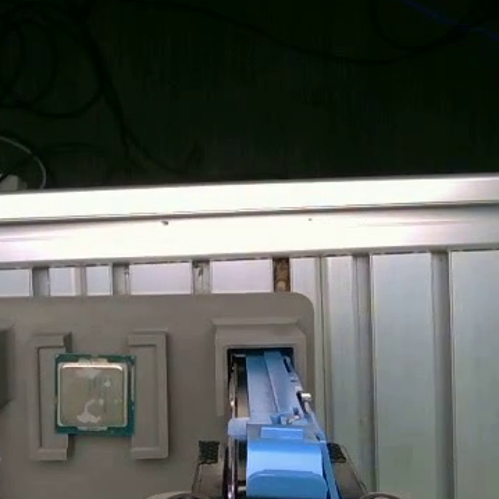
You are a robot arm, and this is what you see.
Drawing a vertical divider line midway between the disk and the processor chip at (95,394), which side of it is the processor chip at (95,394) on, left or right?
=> left
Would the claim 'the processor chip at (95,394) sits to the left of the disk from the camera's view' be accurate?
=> yes
